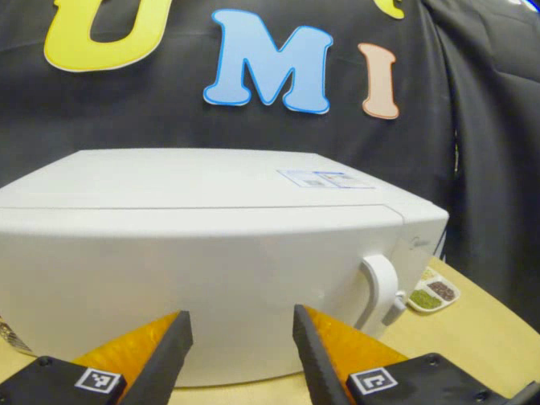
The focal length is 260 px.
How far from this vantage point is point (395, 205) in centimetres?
22.1

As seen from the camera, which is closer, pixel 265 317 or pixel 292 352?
pixel 265 317

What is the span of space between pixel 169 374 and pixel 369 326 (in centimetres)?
16.9

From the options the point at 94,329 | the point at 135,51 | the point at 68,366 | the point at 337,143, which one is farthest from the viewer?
the point at 337,143

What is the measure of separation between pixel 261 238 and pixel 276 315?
85mm

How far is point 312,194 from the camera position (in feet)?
0.733

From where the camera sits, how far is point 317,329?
4.68 inches

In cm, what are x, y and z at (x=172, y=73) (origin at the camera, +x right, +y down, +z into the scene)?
(-21.8, -34.4, 49.5)

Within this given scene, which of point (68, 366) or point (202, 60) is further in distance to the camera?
point (202, 60)

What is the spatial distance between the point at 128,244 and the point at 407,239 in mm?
219

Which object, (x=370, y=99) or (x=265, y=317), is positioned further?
(x=370, y=99)

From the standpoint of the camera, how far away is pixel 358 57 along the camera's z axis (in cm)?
68.7

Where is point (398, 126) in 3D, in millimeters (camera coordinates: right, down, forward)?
(470, -306, 808)

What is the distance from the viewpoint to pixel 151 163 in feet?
0.897

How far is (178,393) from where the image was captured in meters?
0.208

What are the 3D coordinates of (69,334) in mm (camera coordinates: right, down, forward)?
(-161, 127, 135)

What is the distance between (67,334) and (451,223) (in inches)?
46.88

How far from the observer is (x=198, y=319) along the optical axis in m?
0.164

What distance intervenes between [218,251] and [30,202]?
0.493 ft

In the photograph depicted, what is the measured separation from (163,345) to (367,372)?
92mm

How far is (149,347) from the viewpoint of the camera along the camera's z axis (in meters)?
0.093

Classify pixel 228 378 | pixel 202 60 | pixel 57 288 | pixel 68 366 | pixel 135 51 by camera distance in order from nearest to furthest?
1. pixel 68 366
2. pixel 57 288
3. pixel 228 378
4. pixel 135 51
5. pixel 202 60

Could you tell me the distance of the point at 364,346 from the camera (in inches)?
3.80
